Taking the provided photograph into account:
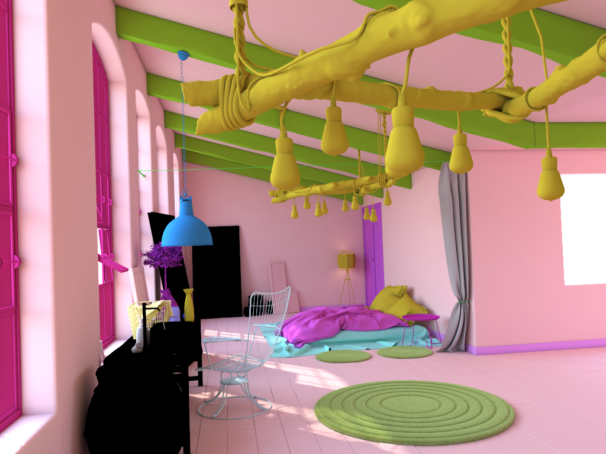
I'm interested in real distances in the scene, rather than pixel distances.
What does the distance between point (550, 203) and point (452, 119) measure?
9.57 ft

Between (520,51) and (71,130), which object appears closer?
(71,130)

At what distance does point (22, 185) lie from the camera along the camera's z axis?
3138 millimetres

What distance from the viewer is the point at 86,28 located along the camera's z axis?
13.4 feet

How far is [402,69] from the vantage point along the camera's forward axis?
5.25 m

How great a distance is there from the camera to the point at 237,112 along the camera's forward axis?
180 cm

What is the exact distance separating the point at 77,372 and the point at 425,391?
3544 millimetres

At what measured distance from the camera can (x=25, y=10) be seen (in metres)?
3.17

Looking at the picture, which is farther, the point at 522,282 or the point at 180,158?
the point at 180,158

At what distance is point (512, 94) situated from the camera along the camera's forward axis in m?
2.28

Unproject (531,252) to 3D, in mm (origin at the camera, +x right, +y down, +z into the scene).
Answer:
(3329, 278, 7638)

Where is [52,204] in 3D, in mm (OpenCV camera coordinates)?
(-1513, -171, 3167)

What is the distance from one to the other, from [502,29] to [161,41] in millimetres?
3313

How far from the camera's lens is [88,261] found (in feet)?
12.9

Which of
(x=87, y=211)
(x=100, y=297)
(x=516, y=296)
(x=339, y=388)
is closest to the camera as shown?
(x=87, y=211)

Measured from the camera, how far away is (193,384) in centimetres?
642

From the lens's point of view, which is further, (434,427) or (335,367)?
(335,367)

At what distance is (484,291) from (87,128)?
574 centimetres

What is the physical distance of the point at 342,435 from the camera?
4529 mm

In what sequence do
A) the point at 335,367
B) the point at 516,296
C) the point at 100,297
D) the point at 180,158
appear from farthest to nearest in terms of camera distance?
the point at 180,158 → the point at 516,296 → the point at 335,367 → the point at 100,297

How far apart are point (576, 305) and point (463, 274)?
1791mm

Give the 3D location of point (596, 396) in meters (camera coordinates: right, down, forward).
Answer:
(2.99, 1.67, 5.34)

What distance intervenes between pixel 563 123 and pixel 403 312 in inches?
169
